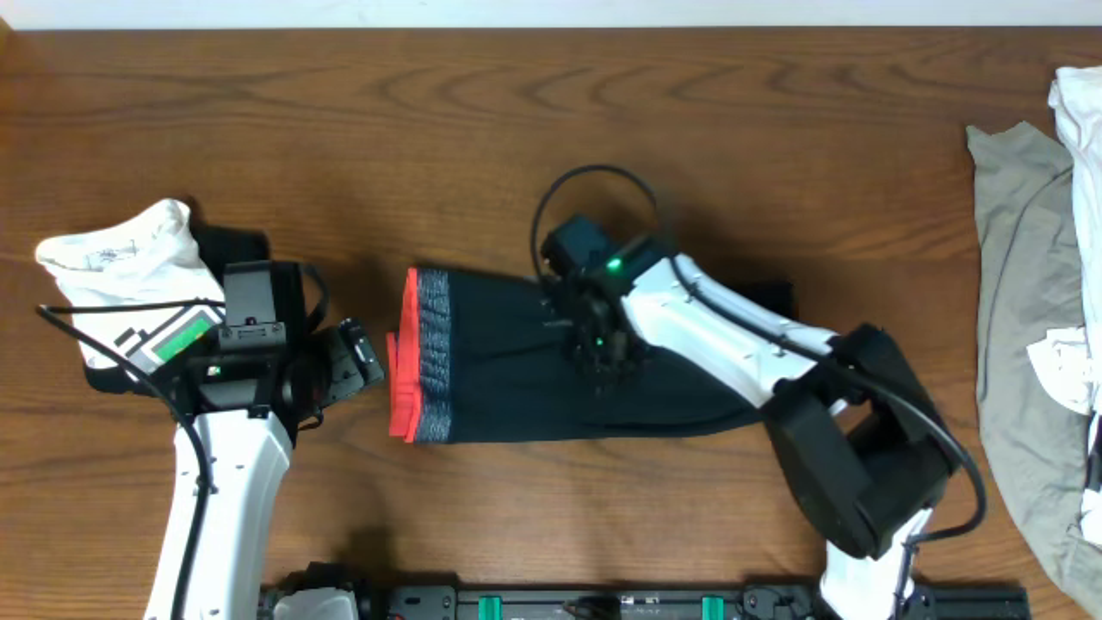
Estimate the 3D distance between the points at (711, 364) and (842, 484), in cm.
13.4
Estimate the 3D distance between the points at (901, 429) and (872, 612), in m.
0.211
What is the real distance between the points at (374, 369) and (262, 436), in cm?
23.6
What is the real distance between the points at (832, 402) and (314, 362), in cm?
42.1
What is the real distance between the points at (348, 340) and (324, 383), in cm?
6.9
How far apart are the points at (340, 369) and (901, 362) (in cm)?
47.7
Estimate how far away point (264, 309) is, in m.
0.601
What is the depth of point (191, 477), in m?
0.493
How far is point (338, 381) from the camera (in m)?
0.725
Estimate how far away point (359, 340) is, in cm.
74.8
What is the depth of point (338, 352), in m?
0.726
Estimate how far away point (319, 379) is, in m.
0.673
